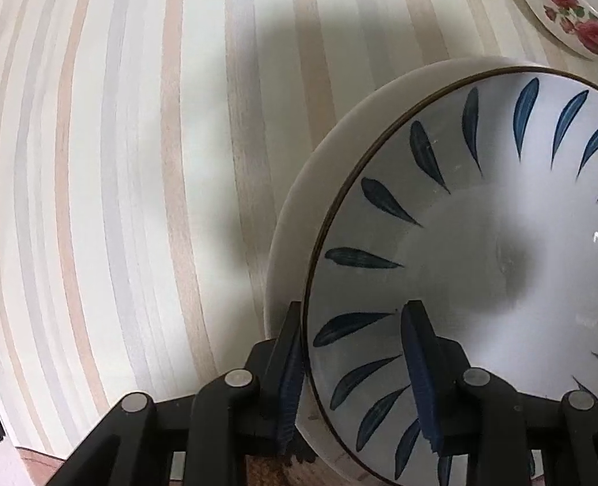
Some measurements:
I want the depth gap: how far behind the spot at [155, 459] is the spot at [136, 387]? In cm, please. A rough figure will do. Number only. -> 10
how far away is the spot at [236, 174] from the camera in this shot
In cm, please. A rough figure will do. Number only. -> 15
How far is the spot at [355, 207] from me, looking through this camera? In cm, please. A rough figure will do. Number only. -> 11
